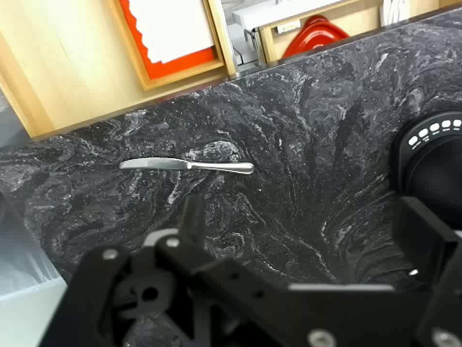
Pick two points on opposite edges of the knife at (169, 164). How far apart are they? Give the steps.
Real span ≈ 22.5 cm
Edge pixels: (122, 162), (253, 168)
Span in pixels = √((253 − 122)² + (168 − 162)²) = 131 px
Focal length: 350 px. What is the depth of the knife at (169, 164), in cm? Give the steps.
Depth = focal length × real span ÷ span in pixels = 350 × 22.5 ÷ 131 = 60.1 cm
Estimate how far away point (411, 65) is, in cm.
59.1
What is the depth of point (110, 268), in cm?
10.0
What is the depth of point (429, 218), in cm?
13.5
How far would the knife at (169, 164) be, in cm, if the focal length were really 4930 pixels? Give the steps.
Depth = focal length × real span ÷ span in pixels = 4930 × 22.5 ÷ 131 = 846.8 cm
